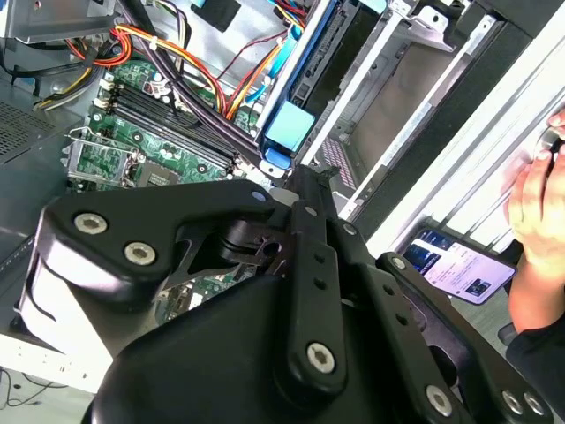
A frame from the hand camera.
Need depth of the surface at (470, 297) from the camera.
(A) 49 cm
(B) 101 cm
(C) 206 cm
A
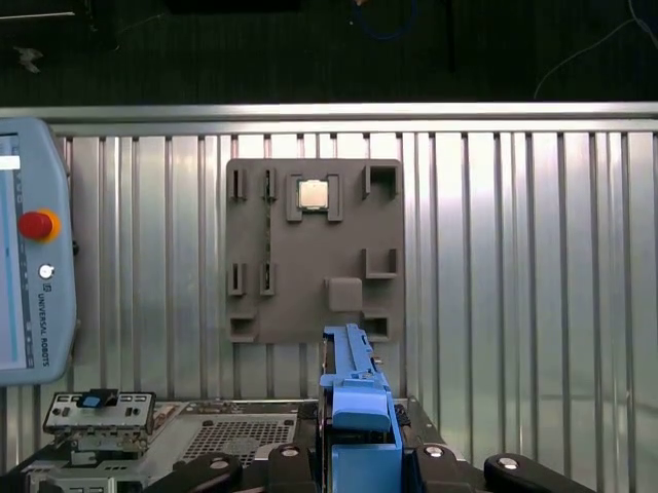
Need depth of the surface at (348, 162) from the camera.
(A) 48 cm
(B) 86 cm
A
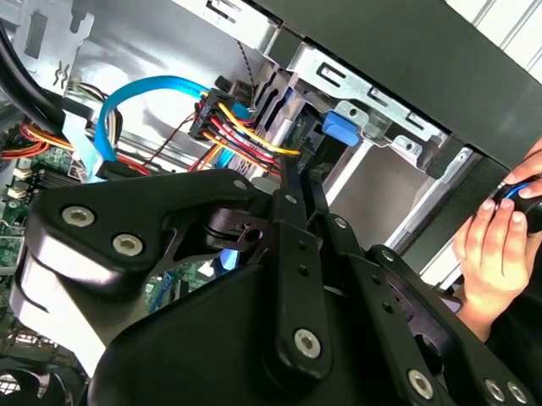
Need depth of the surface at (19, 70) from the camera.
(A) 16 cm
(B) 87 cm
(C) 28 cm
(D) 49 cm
A
